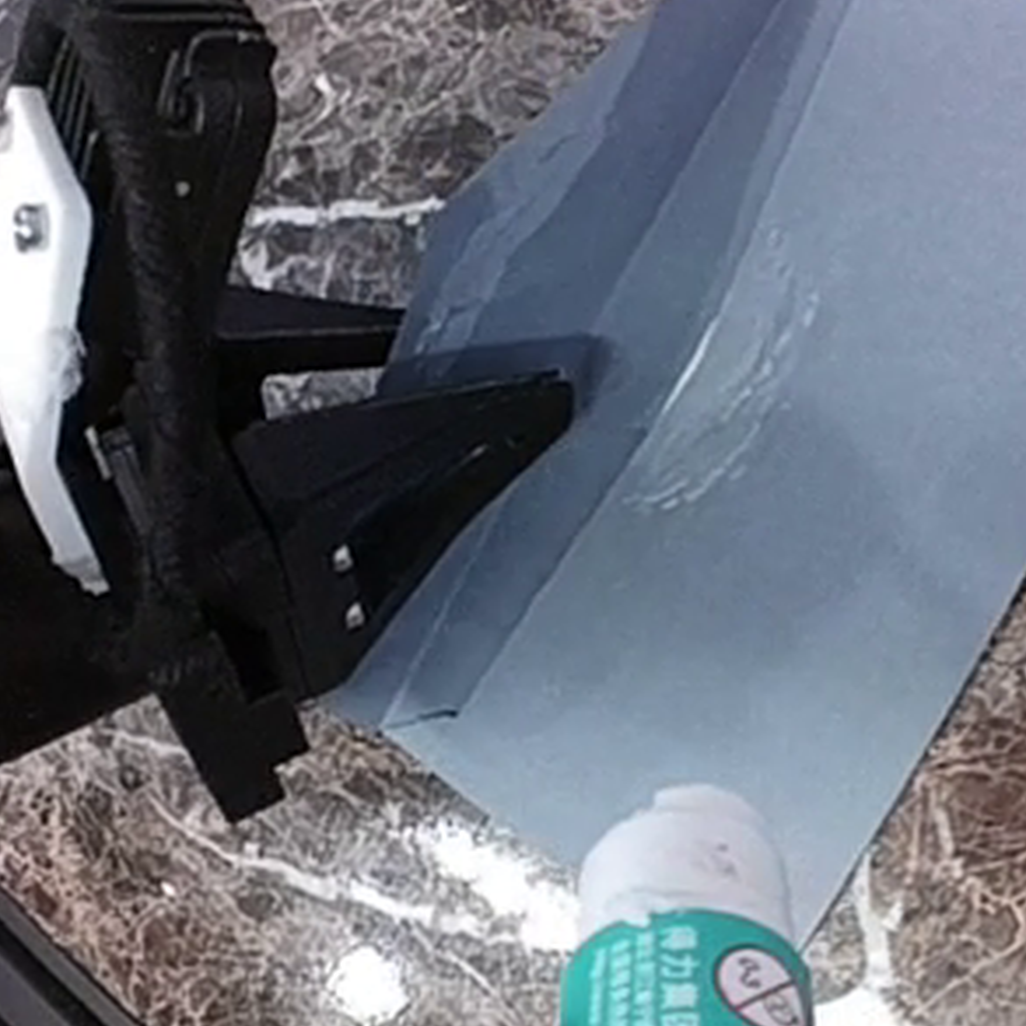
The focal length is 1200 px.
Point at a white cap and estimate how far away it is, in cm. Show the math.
Location: (695, 849)
Edge pixels: (586, 863), (782, 863)
Apparent span = 782 - 586 = 196 px
Physical span ≈ 1.9 cm
Depth = focal length × physical span / apparent span = 1200 × 1.9 / 196 = 11.6 cm
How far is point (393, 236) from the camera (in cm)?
29.7
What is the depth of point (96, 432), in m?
0.18
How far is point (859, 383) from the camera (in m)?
0.24
